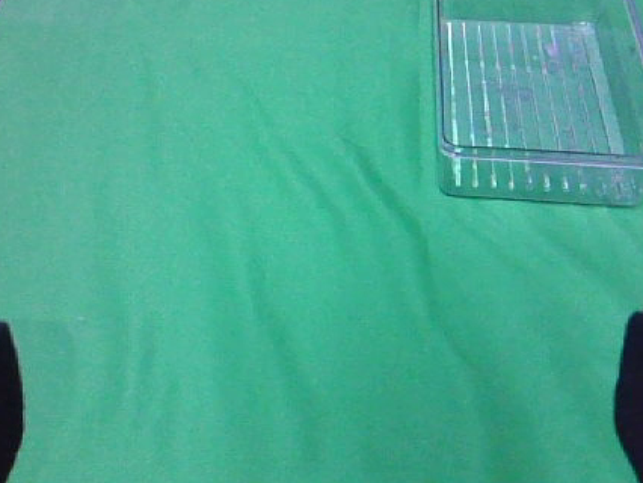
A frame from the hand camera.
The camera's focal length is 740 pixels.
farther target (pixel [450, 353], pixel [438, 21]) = pixel [438, 21]
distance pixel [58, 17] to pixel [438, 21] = 11.2 inches
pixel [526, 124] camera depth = 19.4 inches
